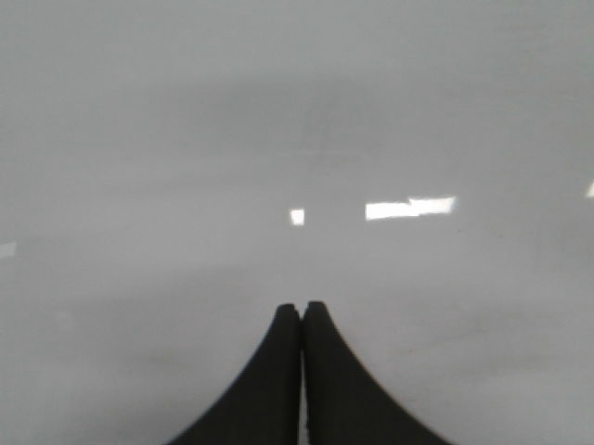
What distance separates the spot at pixel <335, 335> from the camera, in inches? Answer: 4 inches
What distance separates the spot at pixel <461, 207> from the camera, in inches? Answer: 6 inches
What distance separates the spot at pixel <148, 301> from the camera, in inches? Answer: 7 inches
What distance separates the spot at pixel <287, 132> from the camera, in inches? Answer: 6 inches
